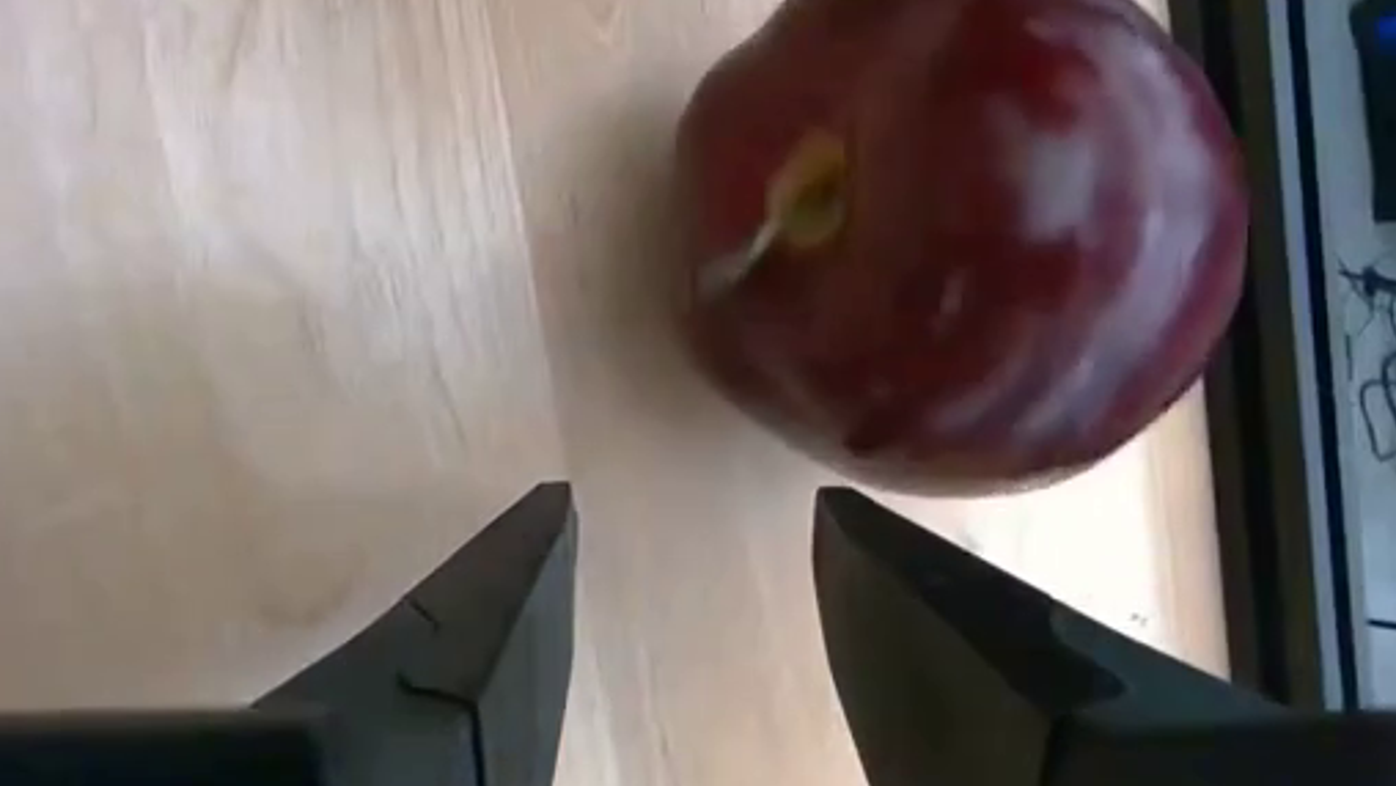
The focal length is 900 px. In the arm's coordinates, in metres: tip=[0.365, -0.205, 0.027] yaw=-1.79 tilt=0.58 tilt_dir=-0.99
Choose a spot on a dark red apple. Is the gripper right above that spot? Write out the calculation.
Dark red apple: at (960, 180)
Spot straight below the gripper: (596, 497)
Gap right in the picture: about 0.017 m
Gap up in the picture: about 0.039 m
Picture right, in the arm's axes = (cos(yaw), sin(yaw)) = (cos(-1.79), sin(-1.79)) = (-0.217, -0.976)
Picture up, in the arm's axes = (-sin(yaw), cos(yaw)) = (0.976, -0.217)
Move = gap right * picture right + gap up * picture up = 0.017 * (-0.217, -0.976) + 0.039 * (0.976, -0.217) = (0.034, -0.025) m
Goal = tip + move = (0.365, -0.205) + (0.034, -0.025) = (0.399, -0.230) m
Distance to move = sqrt(0.034^2 + (-0.025)^2) = 0.042 m
Lined up (within 0.02 m)? 0.042 >= 0.02, so no
